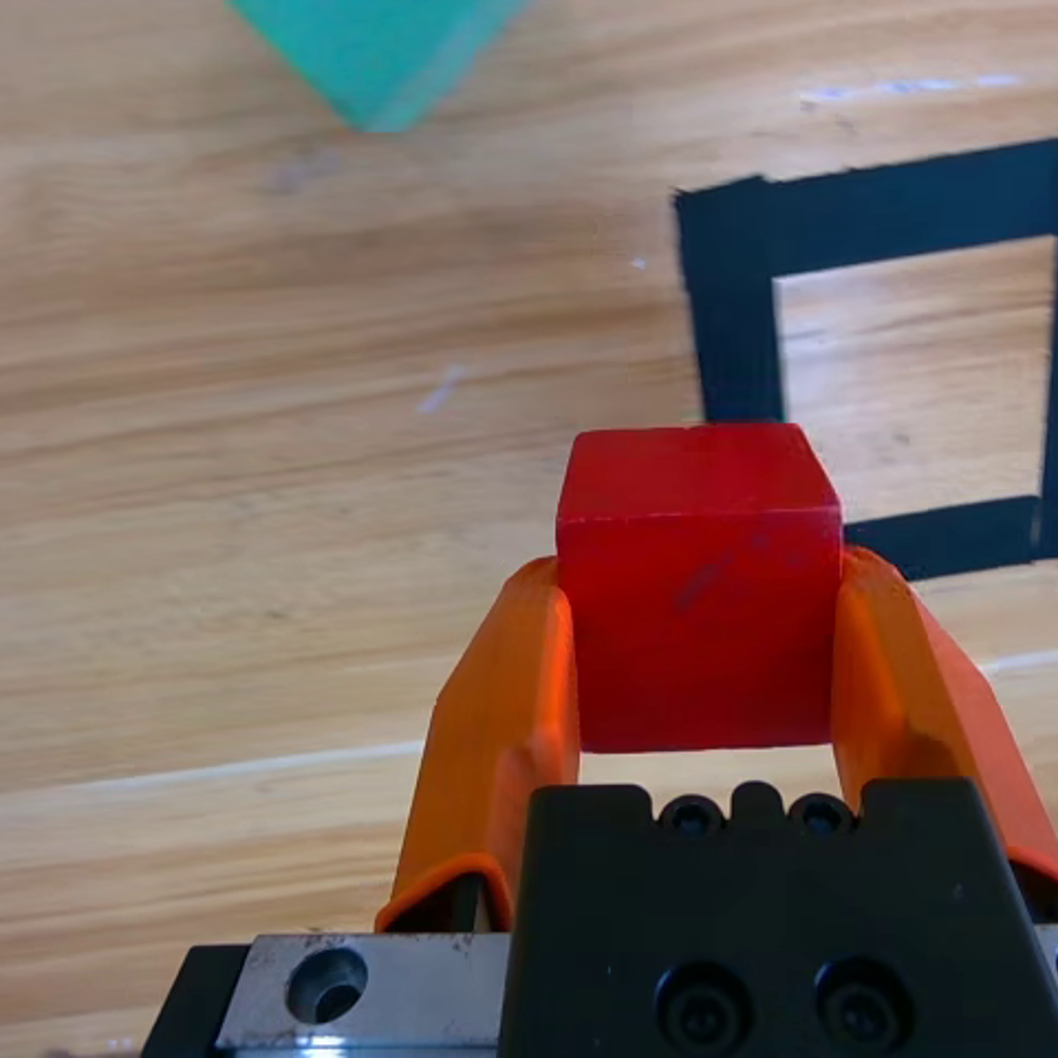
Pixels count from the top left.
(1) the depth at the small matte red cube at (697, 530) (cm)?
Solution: 12.2cm
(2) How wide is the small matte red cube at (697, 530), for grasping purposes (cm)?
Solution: 4.0cm
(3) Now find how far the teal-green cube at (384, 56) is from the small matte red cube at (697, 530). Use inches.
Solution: 3.5in
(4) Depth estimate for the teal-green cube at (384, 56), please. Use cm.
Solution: 13.5cm
